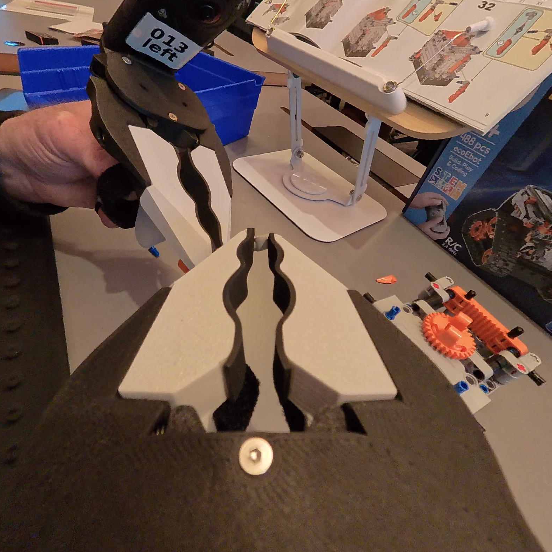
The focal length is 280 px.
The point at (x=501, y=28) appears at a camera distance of 24.0 cm.
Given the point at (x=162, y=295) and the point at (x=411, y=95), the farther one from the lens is the point at (x=411, y=95).
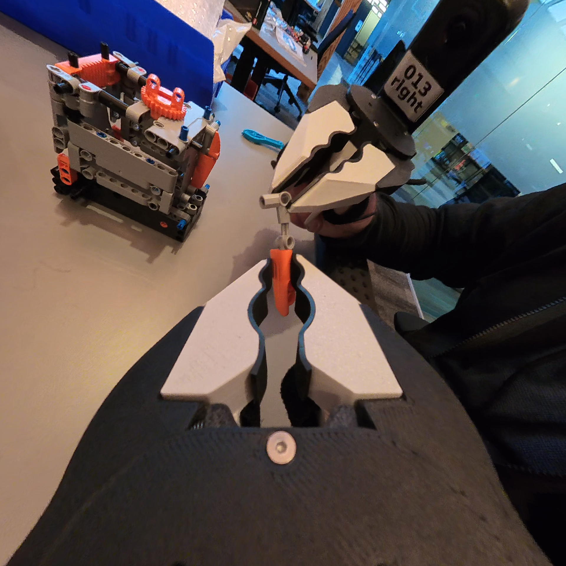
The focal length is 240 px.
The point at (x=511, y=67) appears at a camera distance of 254.2 cm.
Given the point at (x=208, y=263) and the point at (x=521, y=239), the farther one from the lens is the point at (x=521, y=239).
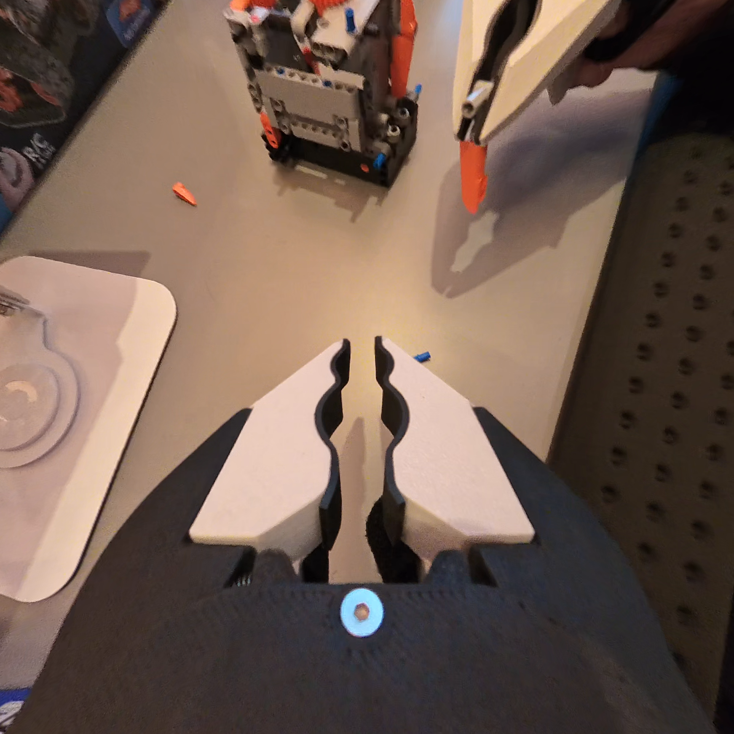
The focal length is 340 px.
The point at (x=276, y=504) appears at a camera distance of 6.8 cm.
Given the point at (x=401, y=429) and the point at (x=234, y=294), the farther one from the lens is the point at (x=234, y=294).
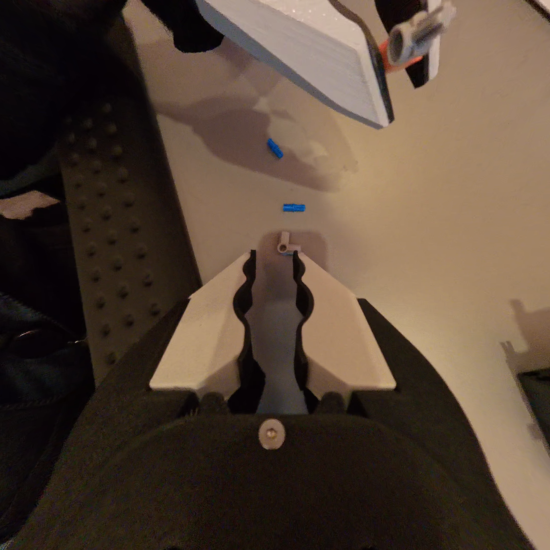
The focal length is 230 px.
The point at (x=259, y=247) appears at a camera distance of 17.2 cm.
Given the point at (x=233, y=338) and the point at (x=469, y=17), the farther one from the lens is the point at (x=469, y=17).
